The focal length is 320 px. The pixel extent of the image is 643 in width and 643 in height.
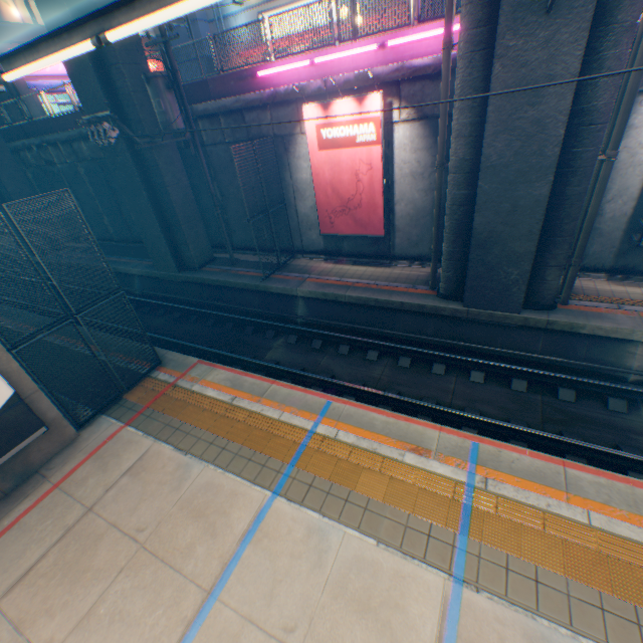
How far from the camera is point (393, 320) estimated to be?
11.0 meters

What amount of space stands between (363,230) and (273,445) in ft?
27.7

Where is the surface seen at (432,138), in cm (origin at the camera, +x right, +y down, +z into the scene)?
(346, -572, 1002)

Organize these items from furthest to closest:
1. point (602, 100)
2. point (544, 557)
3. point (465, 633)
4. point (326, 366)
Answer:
point (326, 366), point (602, 100), point (544, 557), point (465, 633)

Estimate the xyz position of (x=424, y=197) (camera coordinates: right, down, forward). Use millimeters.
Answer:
(3548, -4275, 11078)

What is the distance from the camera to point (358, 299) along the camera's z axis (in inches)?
444

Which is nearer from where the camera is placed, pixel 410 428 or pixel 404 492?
pixel 404 492

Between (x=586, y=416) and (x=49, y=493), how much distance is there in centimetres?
1167

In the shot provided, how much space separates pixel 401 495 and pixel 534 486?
2164 mm

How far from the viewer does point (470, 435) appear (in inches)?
243

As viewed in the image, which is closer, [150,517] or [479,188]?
[150,517]

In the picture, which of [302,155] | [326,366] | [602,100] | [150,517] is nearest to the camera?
[150,517]

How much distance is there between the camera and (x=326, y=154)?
11.1 meters

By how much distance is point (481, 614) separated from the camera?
4055 millimetres

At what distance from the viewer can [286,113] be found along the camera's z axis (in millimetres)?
11531

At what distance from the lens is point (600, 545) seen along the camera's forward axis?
4.49 metres

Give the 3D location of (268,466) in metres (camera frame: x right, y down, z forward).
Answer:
(-1.02, 2.80, 6.19)

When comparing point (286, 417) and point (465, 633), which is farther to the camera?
point (286, 417)

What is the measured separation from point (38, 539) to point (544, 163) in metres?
12.3

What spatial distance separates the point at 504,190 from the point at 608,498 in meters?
6.43

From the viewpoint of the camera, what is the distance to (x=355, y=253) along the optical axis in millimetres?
13484

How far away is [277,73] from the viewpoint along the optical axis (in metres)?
11.3

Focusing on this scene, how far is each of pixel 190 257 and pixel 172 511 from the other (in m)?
11.6
